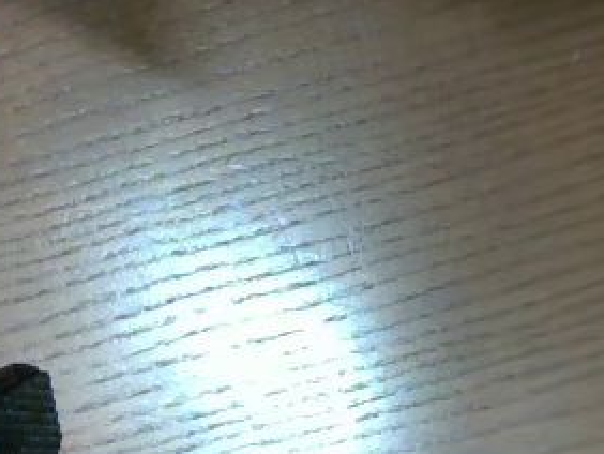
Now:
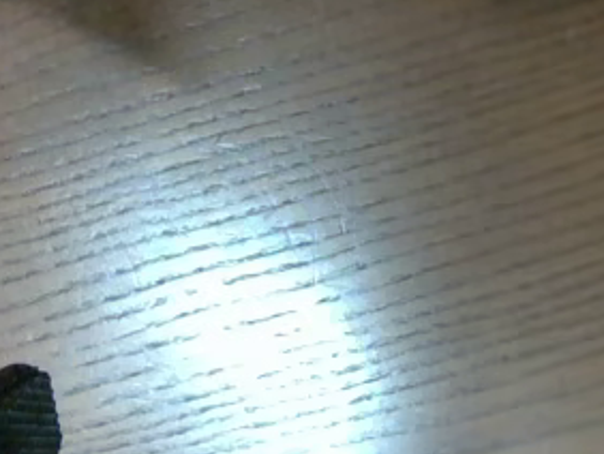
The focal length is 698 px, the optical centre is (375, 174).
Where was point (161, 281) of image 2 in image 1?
[170, 300]
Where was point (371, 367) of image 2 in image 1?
[377, 385]
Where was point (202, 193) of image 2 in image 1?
[211, 214]
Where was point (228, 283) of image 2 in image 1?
[236, 302]
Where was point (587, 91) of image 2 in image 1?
[591, 113]
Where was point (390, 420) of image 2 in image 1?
[396, 438]
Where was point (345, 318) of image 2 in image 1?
[352, 336]
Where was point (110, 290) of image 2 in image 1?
[120, 308]
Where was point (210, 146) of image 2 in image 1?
[220, 168]
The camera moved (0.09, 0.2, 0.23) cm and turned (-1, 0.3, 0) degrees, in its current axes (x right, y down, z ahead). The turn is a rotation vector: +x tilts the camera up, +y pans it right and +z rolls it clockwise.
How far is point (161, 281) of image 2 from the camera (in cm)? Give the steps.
Same point in image 1: (170, 300)
Lens distortion: small
With the camera's turn undone = (170, 300) rotated by (1, -0.3, 0) degrees = (167, 288)
Disparity in y = 288 - 281 = 7 px, too small to triangulate
Depth ≈ 16.1 cm
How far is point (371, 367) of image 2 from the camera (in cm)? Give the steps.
Same point in image 1: (377, 385)
Lens distortion: small
With the camera's turn undone = (377, 385) rotated by (1, -0.3, 0) degrees = (373, 372)
Disparity in y = 372 - 367 = 5 px, too small to triangulate
Depth ≈ 17.4 cm
